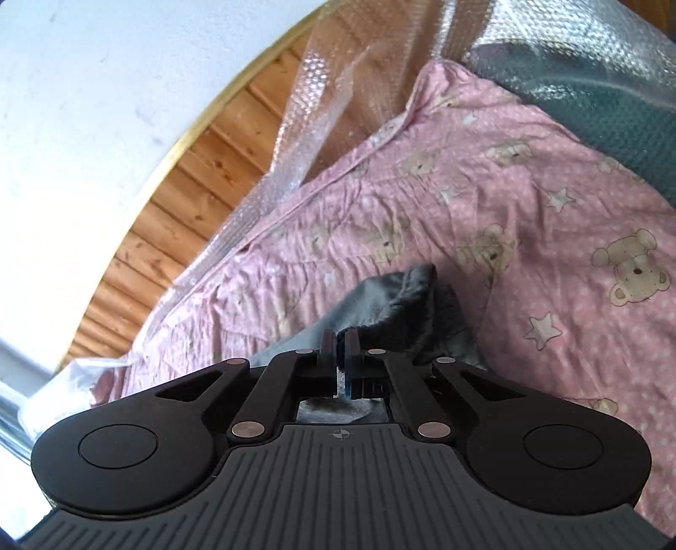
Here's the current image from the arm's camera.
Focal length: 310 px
Q: What is the Euclidean distance between the surface at x=598, y=186 and the surface at x=420, y=147? Report lengths in mm. Just the number.
A: 243
Q: i need the depth for the surface at x=319, y=141
Report lengths in mm. Just the number.
A: 459
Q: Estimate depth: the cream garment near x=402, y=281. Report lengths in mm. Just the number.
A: Not in frame.
Q: please estimate depth for the wood panelling near x=178, y=191
Report lengths in mm. Just the number.
A: 496
Q: Between the surface at x=101, y=317 and the bedsheet near x=486, y=199, what's closest to the camera?
A: bedsheet near x=486, y=199
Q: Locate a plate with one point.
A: Not in the image.
